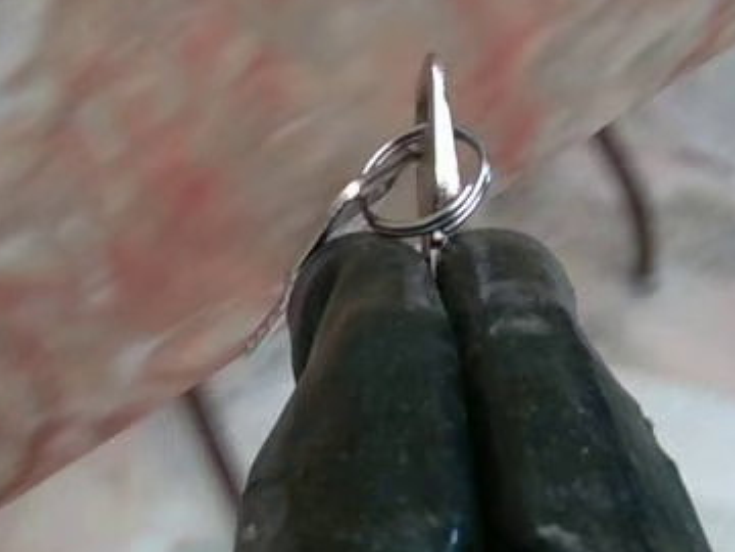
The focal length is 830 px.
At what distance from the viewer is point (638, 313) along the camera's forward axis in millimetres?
842

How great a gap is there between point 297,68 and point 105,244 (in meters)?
0.131

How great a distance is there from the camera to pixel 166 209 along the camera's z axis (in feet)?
1.393

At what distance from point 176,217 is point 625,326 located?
1.801ft

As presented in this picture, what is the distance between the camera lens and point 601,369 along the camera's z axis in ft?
0.224

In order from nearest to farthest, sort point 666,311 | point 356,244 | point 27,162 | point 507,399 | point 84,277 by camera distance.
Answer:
point 507,399 → point 356,244 → point 27,162 → point 84,277 → point 666,311

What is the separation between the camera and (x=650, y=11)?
0.564 meters

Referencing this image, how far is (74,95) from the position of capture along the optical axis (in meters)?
0.352

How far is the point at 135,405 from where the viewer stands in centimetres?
51.9

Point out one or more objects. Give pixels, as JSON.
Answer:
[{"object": "silver key ring", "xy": [425, 174]}]

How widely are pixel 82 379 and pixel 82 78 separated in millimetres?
194

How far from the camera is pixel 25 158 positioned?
358mm

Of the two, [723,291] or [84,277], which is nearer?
[84,277]

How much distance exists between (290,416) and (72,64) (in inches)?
12.44

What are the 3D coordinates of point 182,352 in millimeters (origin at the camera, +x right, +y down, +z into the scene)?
(-116, 48, 511)

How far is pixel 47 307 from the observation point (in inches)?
16.61

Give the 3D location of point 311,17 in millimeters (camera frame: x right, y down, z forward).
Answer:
(-28, -125, 396)

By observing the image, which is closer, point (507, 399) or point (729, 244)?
point (507, 399)
